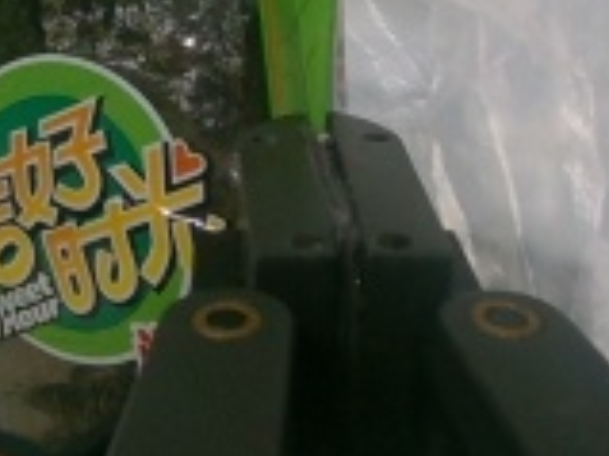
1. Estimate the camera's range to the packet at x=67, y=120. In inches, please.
Approximately 4.8 inches.
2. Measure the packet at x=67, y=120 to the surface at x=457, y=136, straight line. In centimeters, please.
Approximately 9.0 centimeters.
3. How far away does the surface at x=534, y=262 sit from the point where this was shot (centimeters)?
Approximately 17.5 centimeters.
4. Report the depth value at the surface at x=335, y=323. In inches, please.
Approximately 3.2 inches.
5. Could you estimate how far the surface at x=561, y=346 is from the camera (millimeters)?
Approximately 71 millimeters.
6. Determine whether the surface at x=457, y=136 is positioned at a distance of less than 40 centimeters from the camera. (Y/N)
Y.
